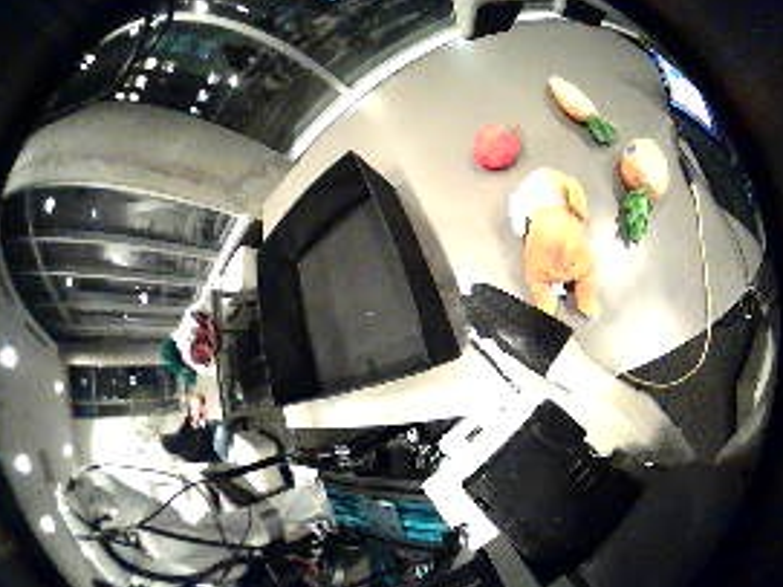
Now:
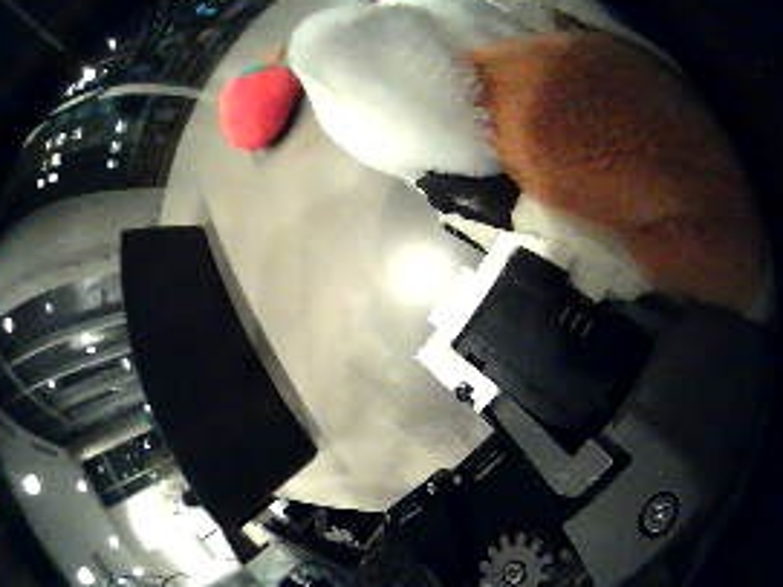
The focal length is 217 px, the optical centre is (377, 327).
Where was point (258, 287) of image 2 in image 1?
[459, 238]
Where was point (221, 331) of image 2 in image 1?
[419, 253]
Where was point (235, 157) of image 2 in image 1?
[450, 158]
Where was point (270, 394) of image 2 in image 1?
[442, 305]
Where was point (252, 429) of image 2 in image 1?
[439, 316]
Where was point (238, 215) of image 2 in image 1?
[449, 193]
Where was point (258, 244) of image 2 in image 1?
[469, 215]
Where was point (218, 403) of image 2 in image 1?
[426, 289]
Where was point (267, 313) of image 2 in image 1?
[461, 254]
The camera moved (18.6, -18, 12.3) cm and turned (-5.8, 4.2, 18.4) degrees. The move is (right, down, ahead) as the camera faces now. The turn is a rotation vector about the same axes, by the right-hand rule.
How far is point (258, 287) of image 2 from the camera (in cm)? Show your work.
Match in image 1: (459, 238)
Lens distortion: too large to triangulate
Estimated depth ≈ 21.7 cm
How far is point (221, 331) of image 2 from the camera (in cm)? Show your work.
Match in image 1: (419, 253)
Lens distortion: too large to triangulate
Estimated depth ≈ 22.7 cm
